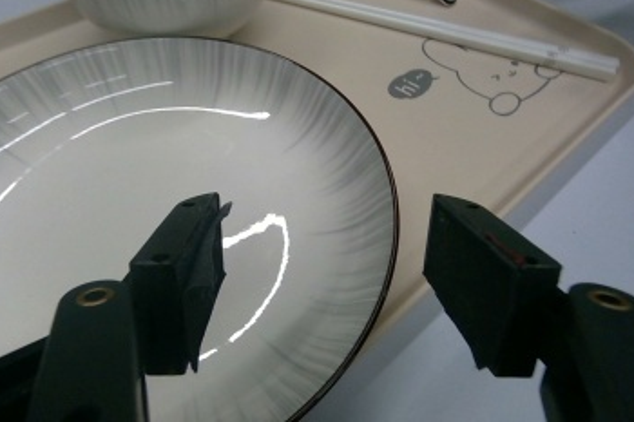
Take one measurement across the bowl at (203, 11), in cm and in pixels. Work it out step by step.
Actual size ≈ 8.2 cm
Opposite edges: (82, 12), (252, 12)
Size in the image = 252 - 82 = 170 px
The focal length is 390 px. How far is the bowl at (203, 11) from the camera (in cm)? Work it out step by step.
Distance from the camera = focal length * actual size / size in the image = 390 * 8.2 / 170 = 18.8 cm
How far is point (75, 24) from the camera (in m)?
0.25
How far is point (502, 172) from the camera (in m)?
0.19
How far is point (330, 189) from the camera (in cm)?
17.0
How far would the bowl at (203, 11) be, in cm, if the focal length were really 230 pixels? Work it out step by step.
Distance from the camera = focal length * actual size / size in the image = 230 * 8.2 / 170 = 11.1 cm
